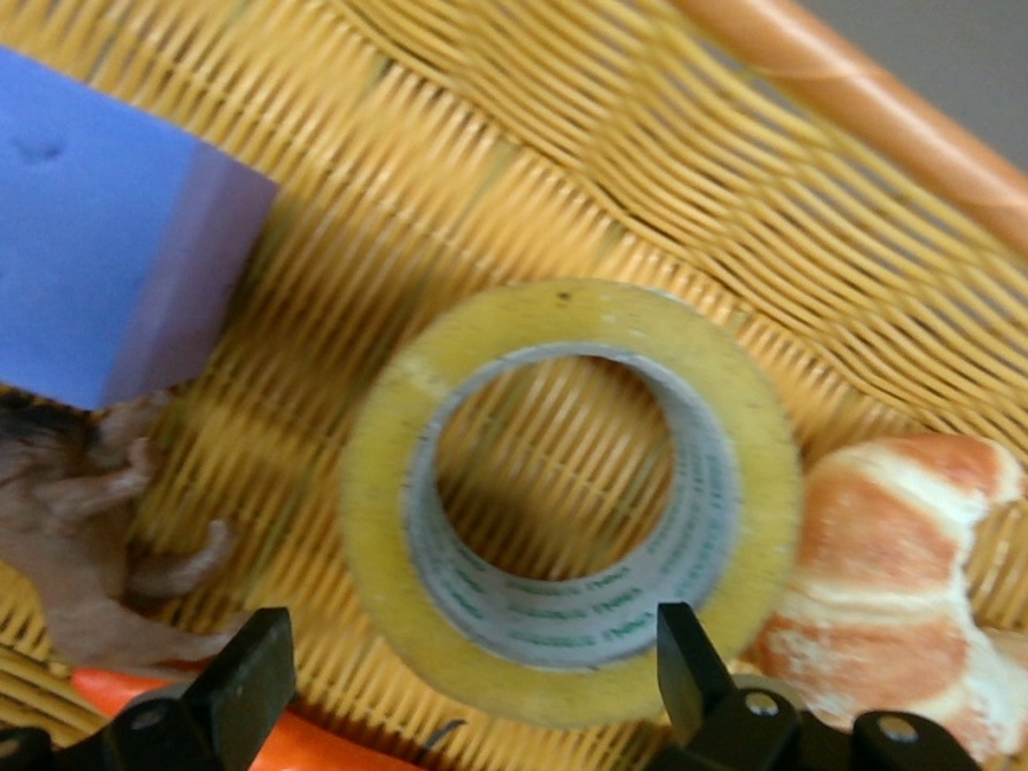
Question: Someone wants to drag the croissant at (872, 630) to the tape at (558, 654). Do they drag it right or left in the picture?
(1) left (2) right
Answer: (1) left

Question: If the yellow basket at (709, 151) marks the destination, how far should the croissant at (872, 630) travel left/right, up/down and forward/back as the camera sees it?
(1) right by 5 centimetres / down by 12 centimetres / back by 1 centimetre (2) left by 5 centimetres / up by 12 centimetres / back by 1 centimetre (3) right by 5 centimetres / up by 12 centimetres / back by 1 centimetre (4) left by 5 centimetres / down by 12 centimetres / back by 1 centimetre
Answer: (2) left by 5 centimetres / up by 12 centimetres / back by 1 centimetre

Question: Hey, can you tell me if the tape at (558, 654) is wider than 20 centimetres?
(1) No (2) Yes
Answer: (1) No

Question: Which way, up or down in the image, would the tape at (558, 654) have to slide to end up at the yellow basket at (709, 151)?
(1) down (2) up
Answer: (2) up

